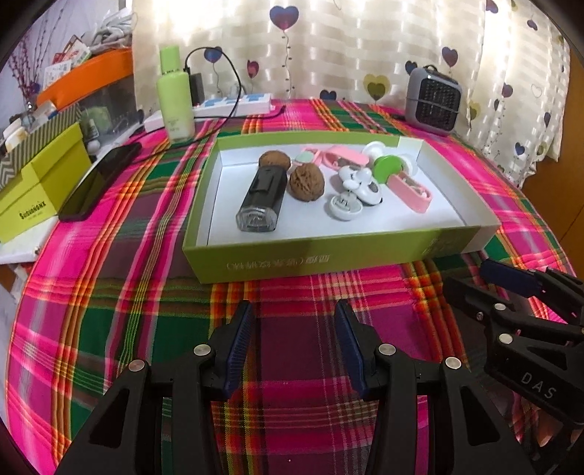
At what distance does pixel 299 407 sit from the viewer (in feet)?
0.30

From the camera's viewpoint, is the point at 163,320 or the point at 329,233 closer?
the point at 163,320

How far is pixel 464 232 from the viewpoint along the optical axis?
0.13 meters

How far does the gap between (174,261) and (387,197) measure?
190mm

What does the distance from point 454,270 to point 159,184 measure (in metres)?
0.29

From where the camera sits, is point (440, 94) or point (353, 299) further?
point (440, 94)

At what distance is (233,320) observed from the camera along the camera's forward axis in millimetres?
96

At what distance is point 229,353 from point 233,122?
1.177ft

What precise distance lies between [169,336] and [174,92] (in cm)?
30.2

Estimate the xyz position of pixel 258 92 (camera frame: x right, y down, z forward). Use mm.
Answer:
(-79, -340, 456)

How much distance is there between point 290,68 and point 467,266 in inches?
20.25

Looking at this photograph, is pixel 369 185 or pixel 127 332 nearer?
pixel 127 332

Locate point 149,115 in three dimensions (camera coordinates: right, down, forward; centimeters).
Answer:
(-35.5, -30.9, 42.9)

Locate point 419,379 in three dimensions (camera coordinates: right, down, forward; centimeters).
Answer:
(4.5, 4.9, 5.9)

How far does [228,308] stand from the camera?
0.13m

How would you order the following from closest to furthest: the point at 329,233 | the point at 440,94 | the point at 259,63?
the point at 329,233
the point at 440,94
the point at 259,63

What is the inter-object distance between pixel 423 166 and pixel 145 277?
0.31m

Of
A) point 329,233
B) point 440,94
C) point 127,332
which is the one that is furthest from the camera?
point 440,94

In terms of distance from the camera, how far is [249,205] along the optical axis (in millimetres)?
156

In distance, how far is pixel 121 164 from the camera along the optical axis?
23.9cm

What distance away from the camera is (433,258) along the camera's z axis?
15.2cm

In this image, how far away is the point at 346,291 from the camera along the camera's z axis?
0.14 metres

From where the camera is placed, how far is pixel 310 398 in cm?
9.4
